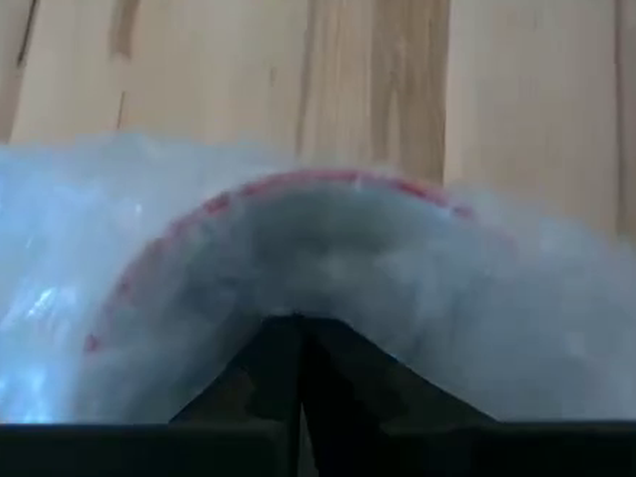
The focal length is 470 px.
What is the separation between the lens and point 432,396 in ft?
0.218

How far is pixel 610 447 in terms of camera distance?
0.037 meters

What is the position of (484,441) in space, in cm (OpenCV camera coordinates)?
(1.3, 1.6, 3.8)

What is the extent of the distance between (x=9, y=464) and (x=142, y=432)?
0.010 m

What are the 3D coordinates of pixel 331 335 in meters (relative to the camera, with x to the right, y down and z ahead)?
(0.002, 0.018, 0.086)

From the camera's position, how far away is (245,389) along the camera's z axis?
0.064m

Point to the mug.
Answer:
(290, 221)

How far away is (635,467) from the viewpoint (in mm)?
38

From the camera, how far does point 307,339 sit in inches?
3.39

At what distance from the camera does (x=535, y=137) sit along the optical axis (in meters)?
0.169

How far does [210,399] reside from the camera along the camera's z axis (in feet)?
0.200

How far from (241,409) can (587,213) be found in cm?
14.8

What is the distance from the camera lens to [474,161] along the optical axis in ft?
0.543

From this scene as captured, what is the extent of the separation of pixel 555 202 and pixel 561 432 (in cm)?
14.4

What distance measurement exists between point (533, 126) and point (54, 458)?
17.4cm
